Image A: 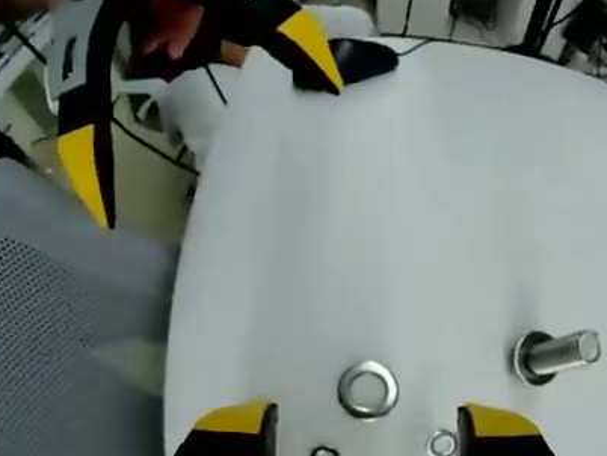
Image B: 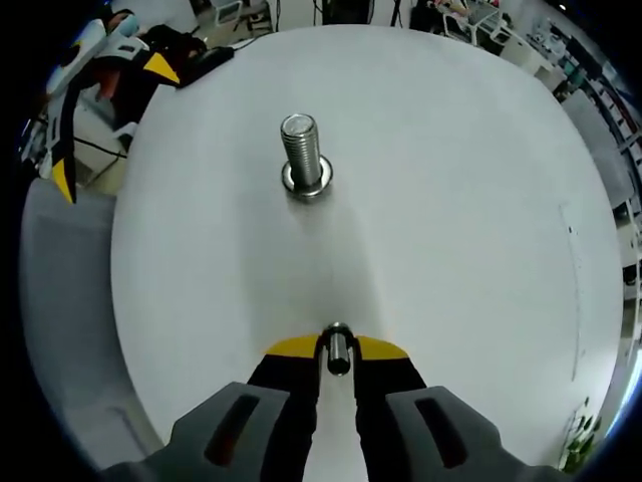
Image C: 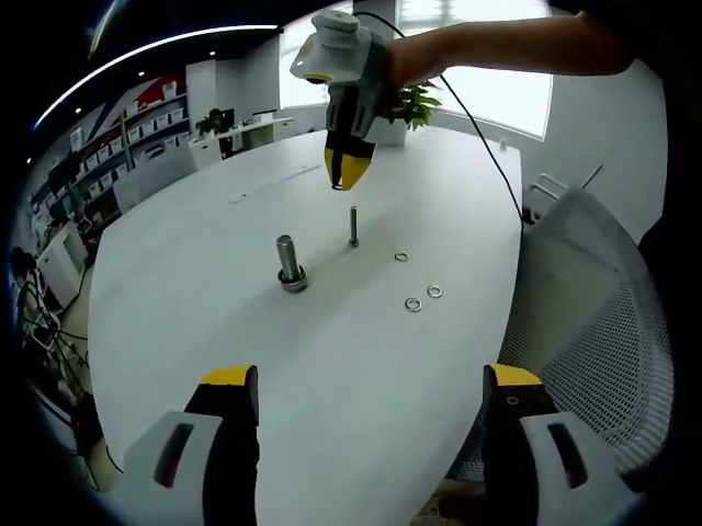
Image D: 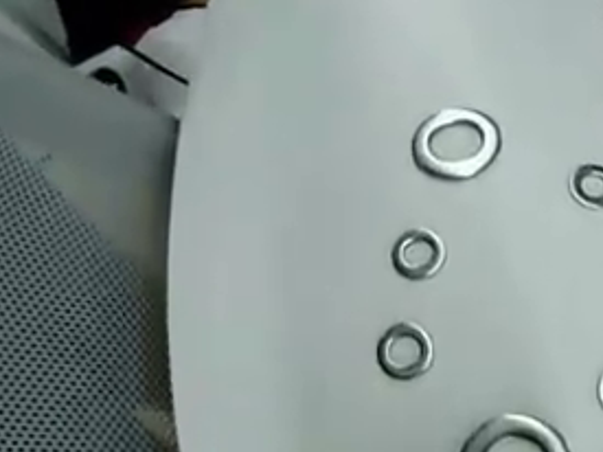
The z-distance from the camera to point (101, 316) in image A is 0.182 metres.
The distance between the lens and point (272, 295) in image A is 0.206 metres.
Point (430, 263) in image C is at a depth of 0.312 metres.
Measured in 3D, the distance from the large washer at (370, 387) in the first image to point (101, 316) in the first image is 0.183 metres.
